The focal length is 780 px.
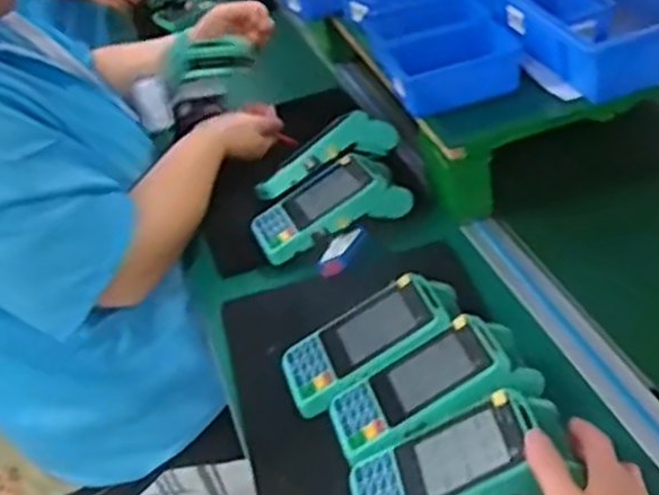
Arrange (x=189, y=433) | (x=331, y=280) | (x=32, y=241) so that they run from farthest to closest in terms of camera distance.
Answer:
(x=189, y=433), (x=331, y=280), (x=32, y=241)

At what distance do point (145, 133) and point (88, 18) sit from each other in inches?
22.08

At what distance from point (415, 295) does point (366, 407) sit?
0.378ft

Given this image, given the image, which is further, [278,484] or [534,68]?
[534,68]

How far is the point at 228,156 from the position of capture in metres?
0.951

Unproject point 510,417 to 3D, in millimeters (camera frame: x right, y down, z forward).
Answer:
(139, 130, 573)

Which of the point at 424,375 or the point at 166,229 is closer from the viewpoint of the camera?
the point at 424,375

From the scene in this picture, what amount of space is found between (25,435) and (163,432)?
0.472ft

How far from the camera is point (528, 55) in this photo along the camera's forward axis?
86.0 cm

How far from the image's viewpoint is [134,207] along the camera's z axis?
822mm

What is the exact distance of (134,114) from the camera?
982mm

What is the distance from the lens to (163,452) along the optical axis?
3.187 ft

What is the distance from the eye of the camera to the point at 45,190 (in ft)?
2.524

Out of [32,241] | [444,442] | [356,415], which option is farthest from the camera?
[32,241]

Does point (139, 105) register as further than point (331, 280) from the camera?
Yes

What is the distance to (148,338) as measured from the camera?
0.917 meters

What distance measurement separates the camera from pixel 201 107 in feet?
3.327

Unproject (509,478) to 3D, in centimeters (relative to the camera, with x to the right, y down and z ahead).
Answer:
(13.0, 16.6, 53.7)

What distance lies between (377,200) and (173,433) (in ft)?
1.230

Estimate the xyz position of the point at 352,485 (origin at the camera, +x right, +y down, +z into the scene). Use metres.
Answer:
(0.021, 0.184, 0.599)

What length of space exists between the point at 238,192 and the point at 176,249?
10.1 cm

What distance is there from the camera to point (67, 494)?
1036mm

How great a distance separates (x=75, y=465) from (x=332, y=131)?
489mm
